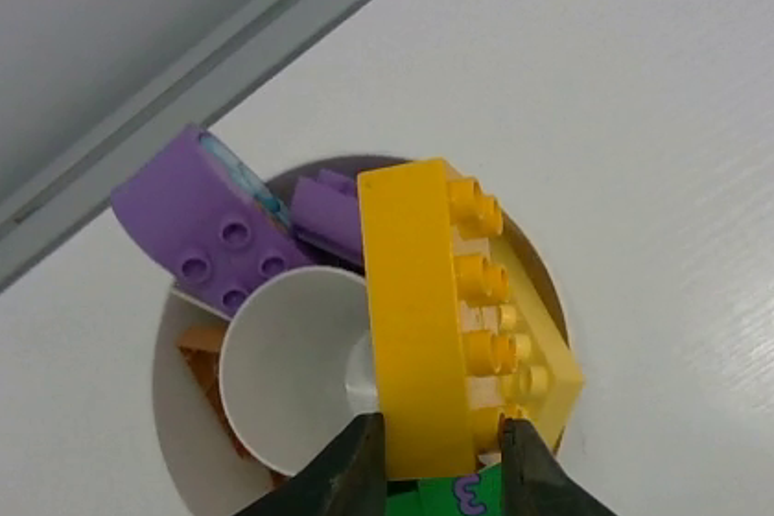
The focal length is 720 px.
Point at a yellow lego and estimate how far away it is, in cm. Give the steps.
Location: (470, 352)
Endpoints: (453, 170), (488, 452)
Apparent span = √((488 − 453)² + (452 − 170)²) = 284 px
Physical span ≈ 6.0 cm
Depth = focal length × physical span ÷ apparent span = 720 × 6.0 ÷ 284 = 15.2 cm
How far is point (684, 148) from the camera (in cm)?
30.4
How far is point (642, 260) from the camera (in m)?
0.304
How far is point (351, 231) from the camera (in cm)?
21.6
